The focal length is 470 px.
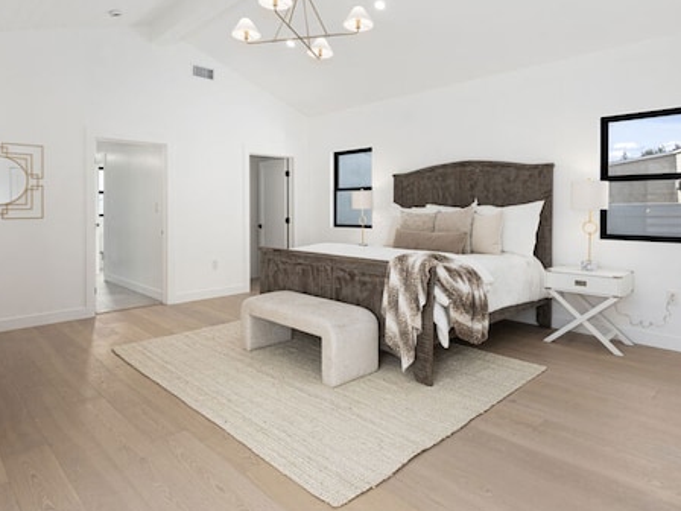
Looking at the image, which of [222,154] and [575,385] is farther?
[222,154]

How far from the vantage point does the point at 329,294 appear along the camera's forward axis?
3.76 metres

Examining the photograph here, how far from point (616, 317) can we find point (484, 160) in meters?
1.92

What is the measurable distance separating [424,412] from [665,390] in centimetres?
163

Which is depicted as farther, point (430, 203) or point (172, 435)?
point (430, 203)

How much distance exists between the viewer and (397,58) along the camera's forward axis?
15.7ft

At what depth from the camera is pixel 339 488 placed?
1981mm

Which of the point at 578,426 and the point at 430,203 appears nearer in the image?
the point at 578,426

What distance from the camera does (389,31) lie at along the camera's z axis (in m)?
4.38

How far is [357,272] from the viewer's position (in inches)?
137

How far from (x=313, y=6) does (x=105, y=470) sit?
381cm

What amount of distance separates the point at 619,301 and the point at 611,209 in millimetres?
804

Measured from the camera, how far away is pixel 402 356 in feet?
10.1

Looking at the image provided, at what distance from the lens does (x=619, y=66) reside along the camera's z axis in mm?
3869

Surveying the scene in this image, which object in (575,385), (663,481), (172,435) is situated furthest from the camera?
(575,385)

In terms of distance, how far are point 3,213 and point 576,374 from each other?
199 inches

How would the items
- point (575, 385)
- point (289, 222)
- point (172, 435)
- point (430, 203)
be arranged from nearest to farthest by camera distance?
point (172, 435), point (575, 385), point (430, 203), point (289, 222)

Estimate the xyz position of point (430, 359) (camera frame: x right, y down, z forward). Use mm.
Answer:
(578, 660, 3033)

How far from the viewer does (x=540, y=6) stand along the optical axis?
3.59 m

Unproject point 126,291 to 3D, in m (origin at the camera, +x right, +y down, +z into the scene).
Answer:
(-2.91, 0.48, 6.48)

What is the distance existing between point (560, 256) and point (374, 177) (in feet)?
8.14

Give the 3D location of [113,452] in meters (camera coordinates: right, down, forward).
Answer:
(-1.07, 0.92, 2.27)

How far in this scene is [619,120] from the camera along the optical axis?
395cm
